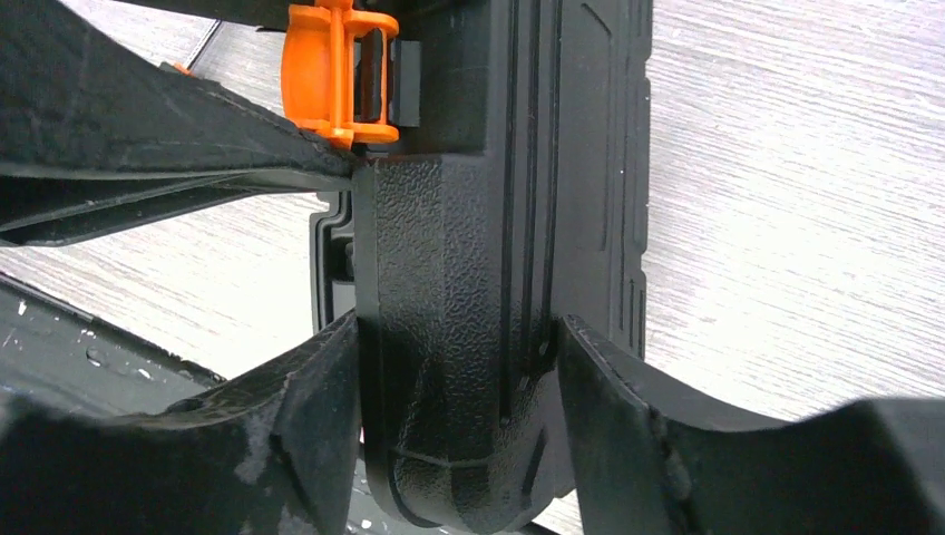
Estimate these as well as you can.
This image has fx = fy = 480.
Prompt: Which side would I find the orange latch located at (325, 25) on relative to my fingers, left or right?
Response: left

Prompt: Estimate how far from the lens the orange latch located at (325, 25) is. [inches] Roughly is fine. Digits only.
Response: 4

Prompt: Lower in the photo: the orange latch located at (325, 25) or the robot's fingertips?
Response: the robot's fingertips

